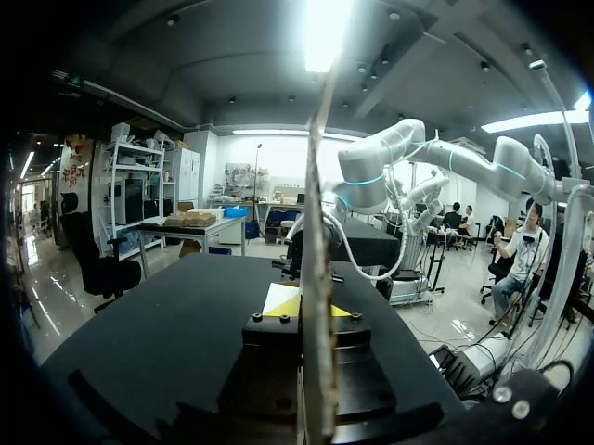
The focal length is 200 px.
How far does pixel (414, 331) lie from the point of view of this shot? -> about 1296 mm
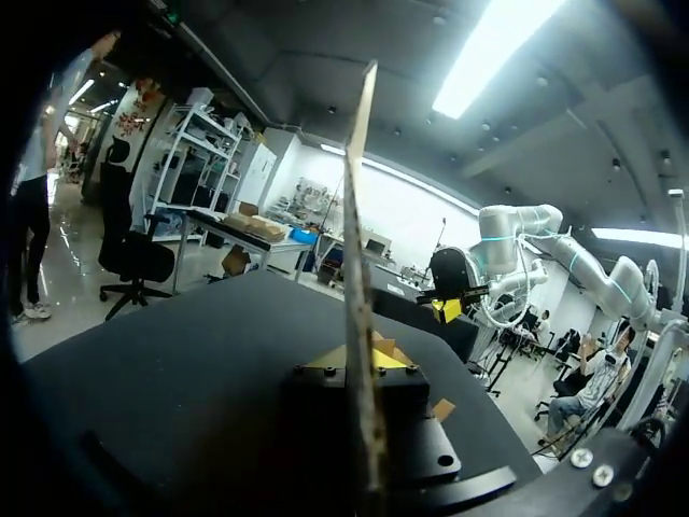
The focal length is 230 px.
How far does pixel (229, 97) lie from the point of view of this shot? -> about 2839 mm
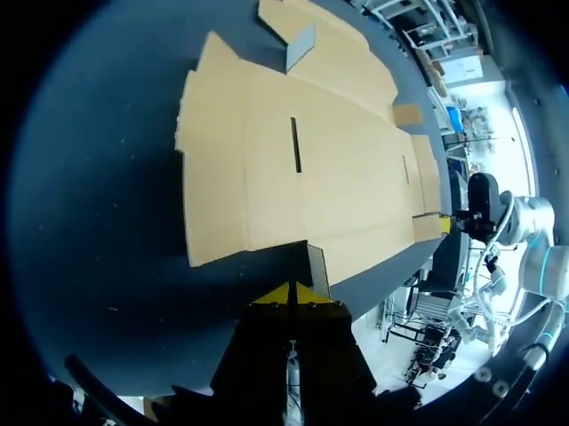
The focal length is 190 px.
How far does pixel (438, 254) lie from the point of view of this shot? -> about 876 mm
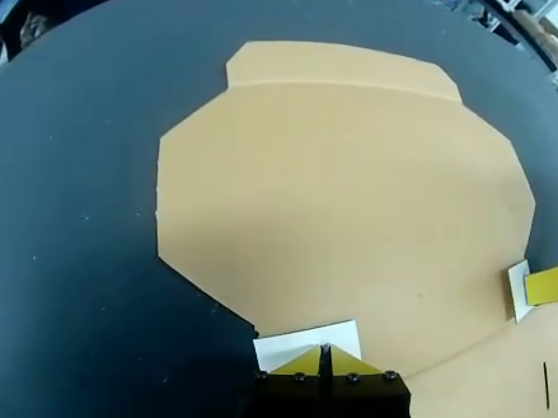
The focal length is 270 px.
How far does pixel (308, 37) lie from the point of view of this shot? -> about 189 mm
